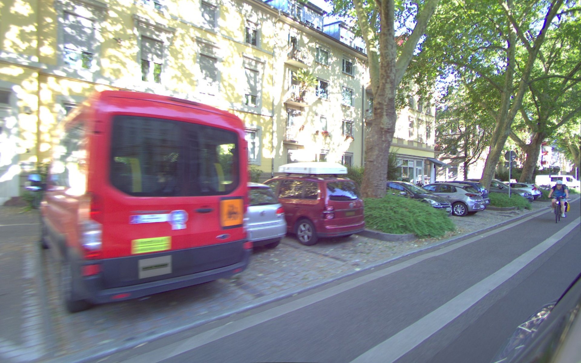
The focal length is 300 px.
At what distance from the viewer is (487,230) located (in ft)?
32.2

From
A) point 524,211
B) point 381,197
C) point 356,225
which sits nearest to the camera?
point 356,225

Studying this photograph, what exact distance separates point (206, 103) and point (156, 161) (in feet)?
3.15

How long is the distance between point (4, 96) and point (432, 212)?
17285mm

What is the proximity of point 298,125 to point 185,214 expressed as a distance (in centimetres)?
1968

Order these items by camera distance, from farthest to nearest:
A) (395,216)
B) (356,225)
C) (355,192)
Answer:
(395,216) → (355,192) → (356,225)

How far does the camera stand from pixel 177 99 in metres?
3.56

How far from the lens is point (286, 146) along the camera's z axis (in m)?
21.7

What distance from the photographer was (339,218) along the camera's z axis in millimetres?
7041

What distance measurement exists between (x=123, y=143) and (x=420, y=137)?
125 feet

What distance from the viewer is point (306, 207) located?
7.34 meters

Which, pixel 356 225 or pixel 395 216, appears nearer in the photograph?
pixel 356 225

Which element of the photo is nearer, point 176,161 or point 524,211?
point 176,161

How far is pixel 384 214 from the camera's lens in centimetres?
872

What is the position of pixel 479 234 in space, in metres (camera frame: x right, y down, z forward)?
(5.88, 1.65, 9.16)

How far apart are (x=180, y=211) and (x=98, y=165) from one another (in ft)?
3.09

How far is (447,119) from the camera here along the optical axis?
4427cm

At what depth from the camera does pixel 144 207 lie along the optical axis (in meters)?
3.13

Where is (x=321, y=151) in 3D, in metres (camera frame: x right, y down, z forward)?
(2.81, -2.08, 24.45)

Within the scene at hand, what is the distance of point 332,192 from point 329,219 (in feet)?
2.85

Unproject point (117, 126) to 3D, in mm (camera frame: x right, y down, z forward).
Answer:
(-1717, -499, 3043)

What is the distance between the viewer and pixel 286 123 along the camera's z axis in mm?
21678

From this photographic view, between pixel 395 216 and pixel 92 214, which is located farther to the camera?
pixel 395 216
